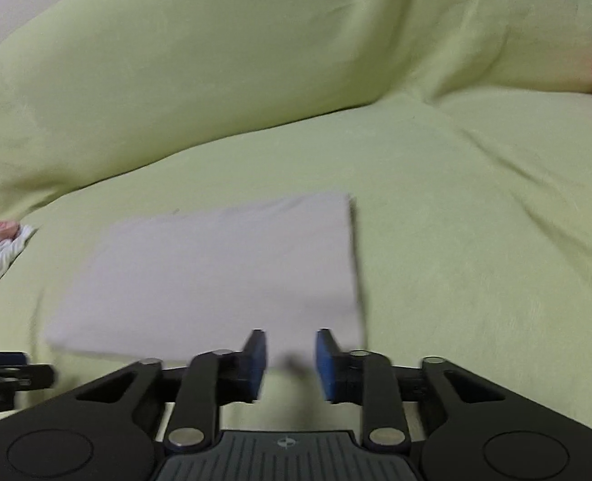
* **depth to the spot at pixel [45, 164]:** 57.9 cm.
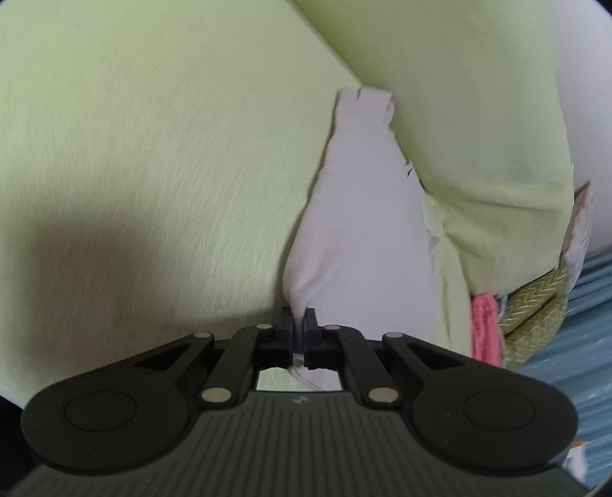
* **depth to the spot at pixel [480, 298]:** 85.5 cm.
